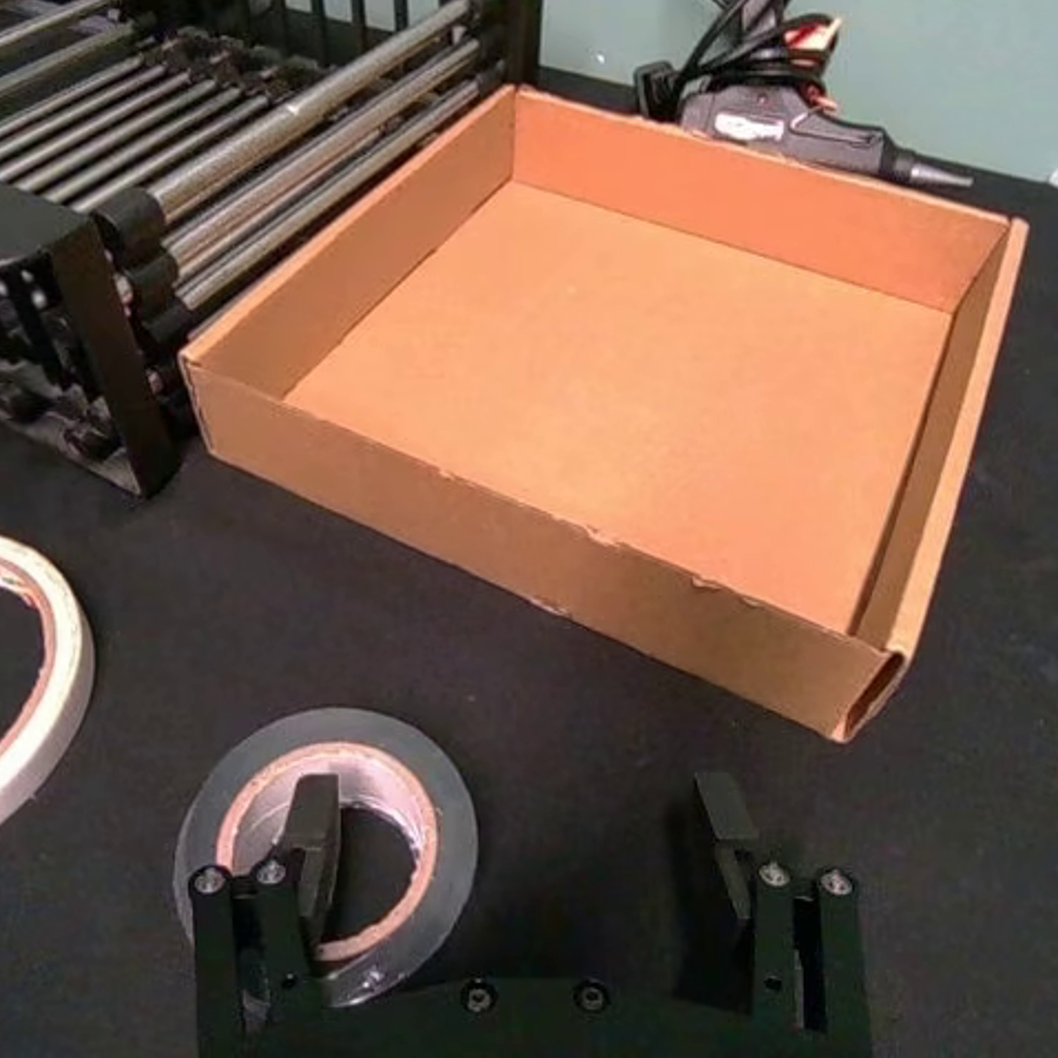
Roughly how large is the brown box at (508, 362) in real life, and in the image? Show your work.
Physical size ≈ 20.2 cm
Edge pixels: (250, 291), (960, 489)
Size in the image = √((960 − 250)² + (489 − 291)²) = 737 px
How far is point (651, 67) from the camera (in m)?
0.404
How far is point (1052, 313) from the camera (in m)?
0.326
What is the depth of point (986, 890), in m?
0.190
